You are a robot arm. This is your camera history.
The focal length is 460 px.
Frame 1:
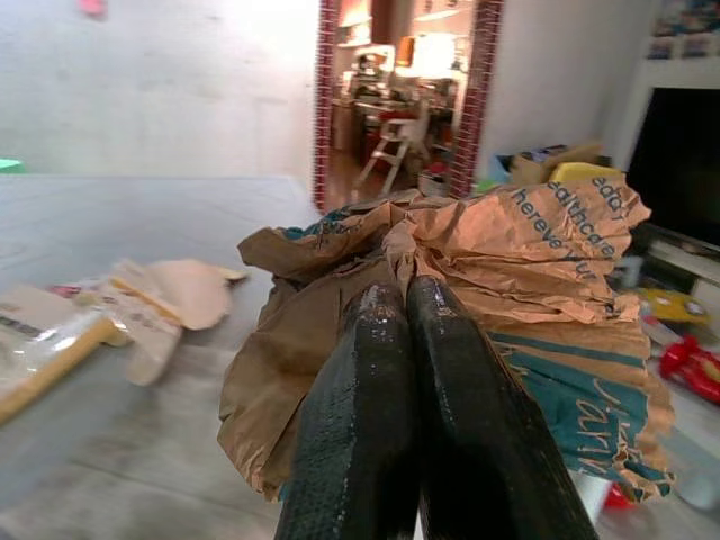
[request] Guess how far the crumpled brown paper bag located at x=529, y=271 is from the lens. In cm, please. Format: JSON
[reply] {"estimate_cm": 13.0}
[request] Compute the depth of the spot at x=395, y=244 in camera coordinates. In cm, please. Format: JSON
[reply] {"estimate_cm": 11.8}
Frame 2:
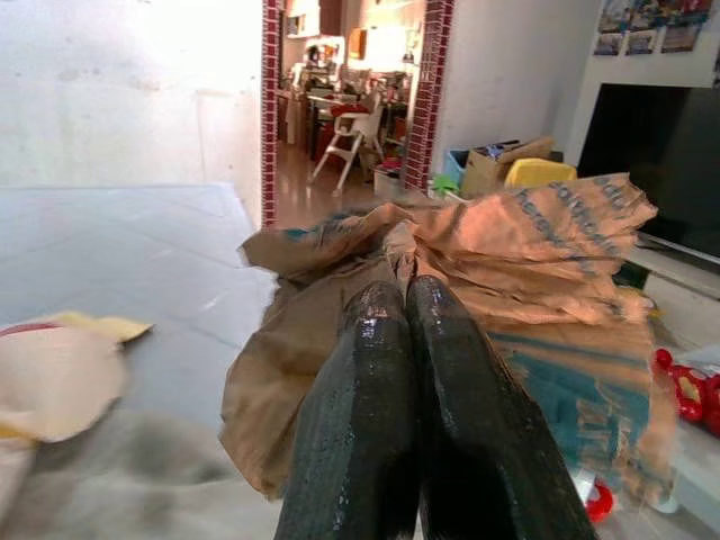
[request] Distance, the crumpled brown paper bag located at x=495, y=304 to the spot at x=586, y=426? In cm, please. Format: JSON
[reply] {"estimate_cm": 3.7}
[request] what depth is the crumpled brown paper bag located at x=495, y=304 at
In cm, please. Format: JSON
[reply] {"estimate_cm": 12.5}
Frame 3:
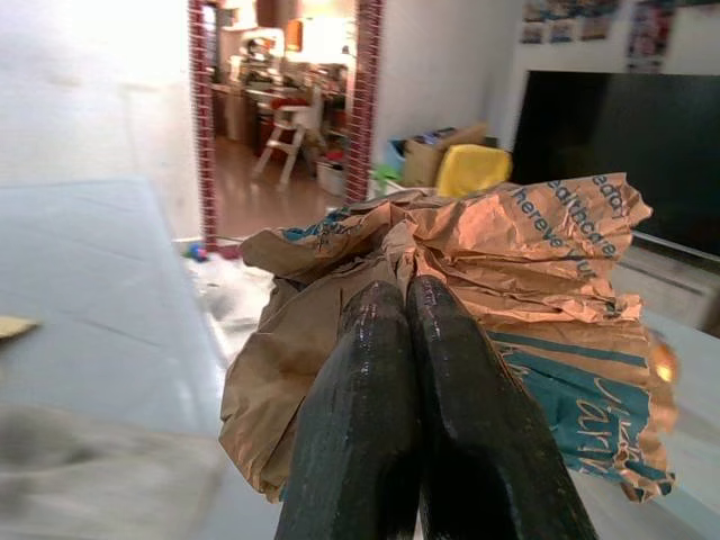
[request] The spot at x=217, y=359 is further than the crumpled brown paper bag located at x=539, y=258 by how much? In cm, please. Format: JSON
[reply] {"estimate_cm": 19.8}
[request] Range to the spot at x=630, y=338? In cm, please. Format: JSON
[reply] {"estimate_cm": 12.5}
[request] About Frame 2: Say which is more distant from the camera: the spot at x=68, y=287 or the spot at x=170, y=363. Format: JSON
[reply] {"estimate": "spot at x=68, y=287"}
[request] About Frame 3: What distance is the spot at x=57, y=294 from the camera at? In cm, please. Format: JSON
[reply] {"estimate_cm": 40.0}
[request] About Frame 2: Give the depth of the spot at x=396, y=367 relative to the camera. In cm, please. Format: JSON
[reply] {"estimate_cm": 6.6}
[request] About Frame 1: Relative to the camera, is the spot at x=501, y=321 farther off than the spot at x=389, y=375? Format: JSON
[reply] {"estimate": true}
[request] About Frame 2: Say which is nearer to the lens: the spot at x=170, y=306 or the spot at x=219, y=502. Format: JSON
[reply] {"estimate": "spot at x=219, y=502"}
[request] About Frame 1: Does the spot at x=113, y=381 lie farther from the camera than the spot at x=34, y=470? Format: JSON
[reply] {"estimate": true}
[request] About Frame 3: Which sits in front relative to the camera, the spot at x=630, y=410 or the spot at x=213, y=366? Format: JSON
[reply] {"estimate": "spot at x=630, y=410"}
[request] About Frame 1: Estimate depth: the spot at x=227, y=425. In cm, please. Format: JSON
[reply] {"estimate_cm": 11.0}
